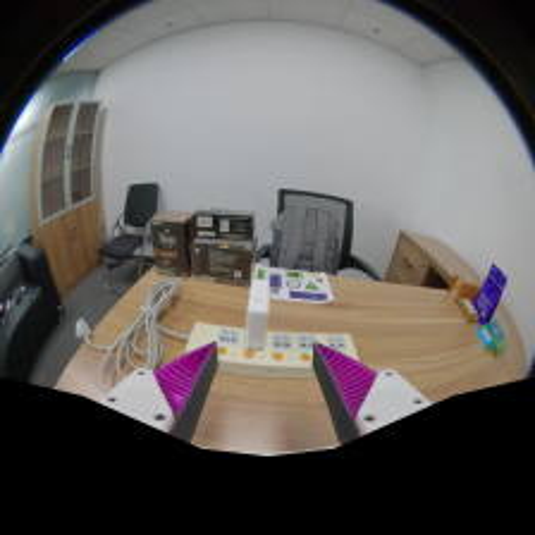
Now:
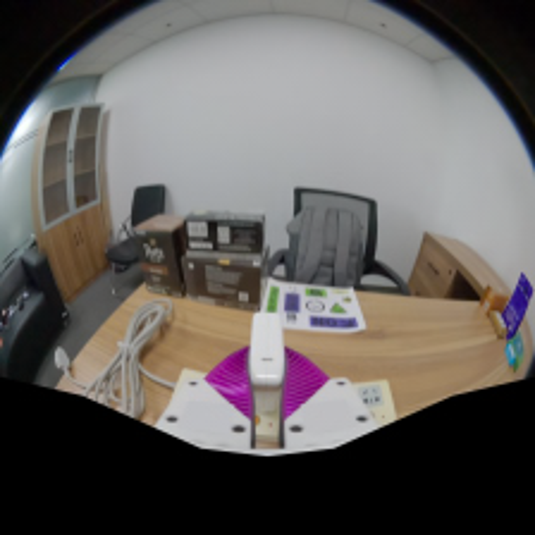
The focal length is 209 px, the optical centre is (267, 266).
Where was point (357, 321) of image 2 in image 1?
[326, 295]
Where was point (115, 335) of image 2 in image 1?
[133, 307]
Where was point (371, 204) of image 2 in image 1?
[347, 204]
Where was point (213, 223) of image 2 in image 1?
[217, 217]
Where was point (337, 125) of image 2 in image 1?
[321, 131]
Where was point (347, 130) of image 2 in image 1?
[330, 136]
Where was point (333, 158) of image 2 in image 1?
[315, 162]
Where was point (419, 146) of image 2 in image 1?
[399, 151]
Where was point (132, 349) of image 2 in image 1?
[153, 312]
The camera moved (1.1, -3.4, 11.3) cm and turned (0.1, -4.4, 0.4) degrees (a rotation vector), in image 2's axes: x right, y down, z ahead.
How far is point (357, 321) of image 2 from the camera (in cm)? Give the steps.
In image 1: (326, 295)
Lens distortion: too large to triangulate
Depth by eye ≈ 35.6 cm
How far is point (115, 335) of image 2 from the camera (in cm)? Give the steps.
In image 1: (133, 307)
Lens distortion: too large to triangulate
Depth by eye ≈ 28.1 cm
